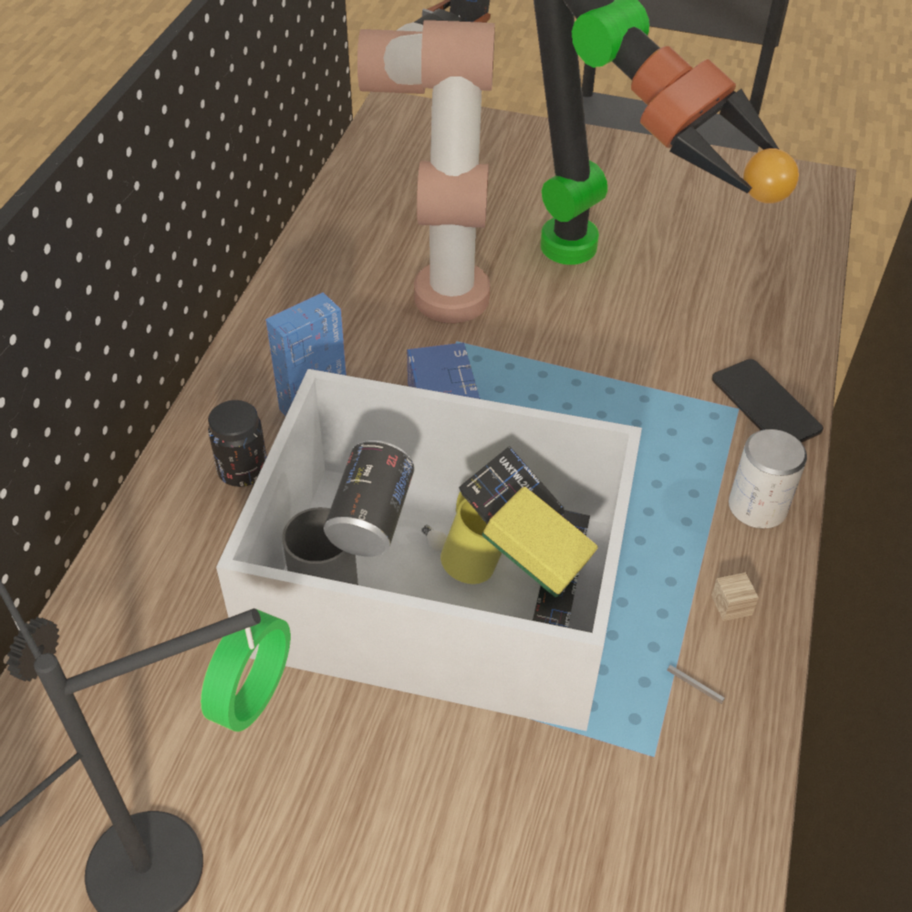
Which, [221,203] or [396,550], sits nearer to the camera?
[396,550]

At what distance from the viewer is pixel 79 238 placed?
1.333 metres

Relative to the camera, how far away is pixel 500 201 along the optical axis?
6.172 feet

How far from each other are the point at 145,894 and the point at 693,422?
897 mm

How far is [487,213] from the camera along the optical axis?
1.858 meters

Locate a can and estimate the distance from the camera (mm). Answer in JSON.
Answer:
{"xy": [767, 478], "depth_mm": 1362}

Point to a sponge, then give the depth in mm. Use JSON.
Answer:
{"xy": [539, 541], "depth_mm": 1221}

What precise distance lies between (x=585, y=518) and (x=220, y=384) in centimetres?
57.4

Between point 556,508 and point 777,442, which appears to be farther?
point 777,442

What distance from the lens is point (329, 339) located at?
1.475 metres

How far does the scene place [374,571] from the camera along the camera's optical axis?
1.379 metres

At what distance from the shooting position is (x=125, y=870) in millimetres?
1124

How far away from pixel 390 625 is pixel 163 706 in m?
0.285

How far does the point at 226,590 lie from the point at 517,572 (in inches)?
14.21

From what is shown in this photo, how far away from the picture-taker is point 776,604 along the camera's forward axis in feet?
4.459

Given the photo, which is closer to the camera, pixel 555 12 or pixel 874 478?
pixel 555 12

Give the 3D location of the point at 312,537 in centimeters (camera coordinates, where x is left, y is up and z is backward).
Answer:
(16.7, -9.5, -133.6)

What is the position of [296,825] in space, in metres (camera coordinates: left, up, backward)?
(0.162, -0.378, -1.171)

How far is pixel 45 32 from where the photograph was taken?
12.250 ft
